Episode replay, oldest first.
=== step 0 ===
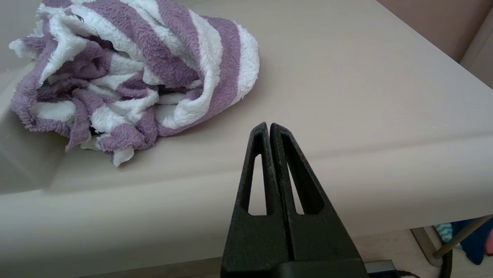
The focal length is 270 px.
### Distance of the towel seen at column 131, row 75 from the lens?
219 mm

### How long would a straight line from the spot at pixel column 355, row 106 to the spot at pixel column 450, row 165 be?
85 mm

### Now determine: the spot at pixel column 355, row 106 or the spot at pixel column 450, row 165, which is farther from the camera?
the spot at pixel column 355, row 106

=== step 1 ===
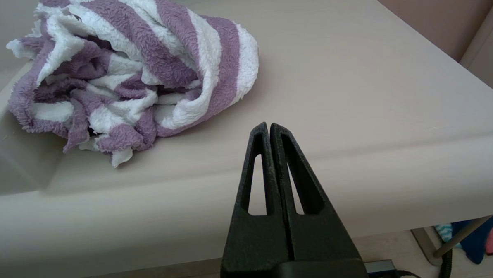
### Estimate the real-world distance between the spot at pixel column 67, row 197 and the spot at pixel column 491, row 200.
324 mm

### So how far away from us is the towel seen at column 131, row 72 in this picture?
221 mm

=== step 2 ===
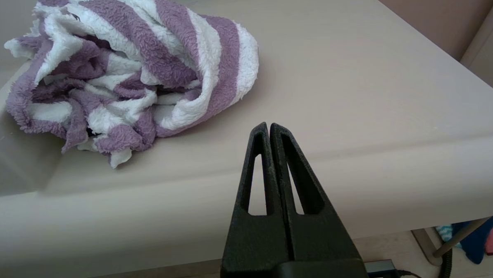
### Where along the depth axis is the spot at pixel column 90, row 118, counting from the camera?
191 mm

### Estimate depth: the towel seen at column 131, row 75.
217 mm

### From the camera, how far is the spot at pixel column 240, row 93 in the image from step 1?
222 mm

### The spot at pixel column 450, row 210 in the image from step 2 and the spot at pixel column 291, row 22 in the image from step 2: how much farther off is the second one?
138 mm

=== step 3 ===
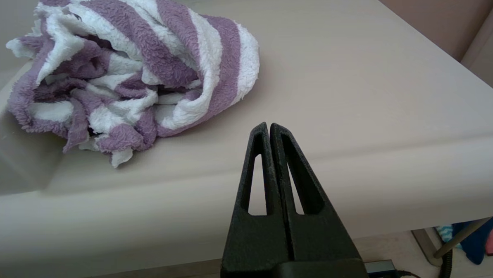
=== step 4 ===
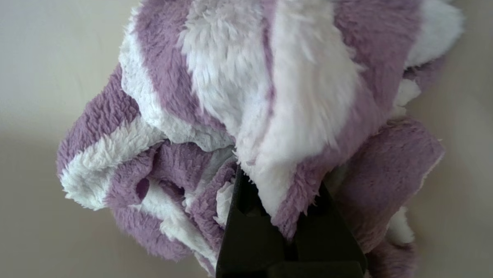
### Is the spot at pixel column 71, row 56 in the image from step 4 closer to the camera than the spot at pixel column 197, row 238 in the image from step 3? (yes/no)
yes

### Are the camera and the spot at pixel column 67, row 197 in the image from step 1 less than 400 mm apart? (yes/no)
yes

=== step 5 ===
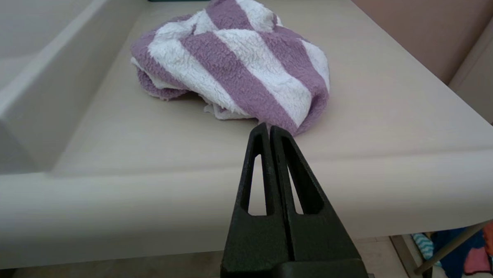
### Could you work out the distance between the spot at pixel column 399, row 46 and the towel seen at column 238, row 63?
246 mm

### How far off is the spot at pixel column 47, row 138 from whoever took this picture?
204 mm

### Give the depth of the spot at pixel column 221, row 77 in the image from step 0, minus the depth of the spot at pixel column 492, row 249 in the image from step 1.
-710 mm

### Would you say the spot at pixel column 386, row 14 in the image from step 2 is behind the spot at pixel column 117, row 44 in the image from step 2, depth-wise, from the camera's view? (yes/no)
yes

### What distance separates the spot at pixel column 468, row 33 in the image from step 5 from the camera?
513 mm

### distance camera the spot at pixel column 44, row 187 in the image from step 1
198 mm

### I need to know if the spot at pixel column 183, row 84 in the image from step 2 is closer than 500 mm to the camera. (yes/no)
yes

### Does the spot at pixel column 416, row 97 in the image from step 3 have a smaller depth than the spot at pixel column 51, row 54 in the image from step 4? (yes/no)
no

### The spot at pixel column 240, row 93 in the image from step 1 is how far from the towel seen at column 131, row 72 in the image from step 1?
92 mm

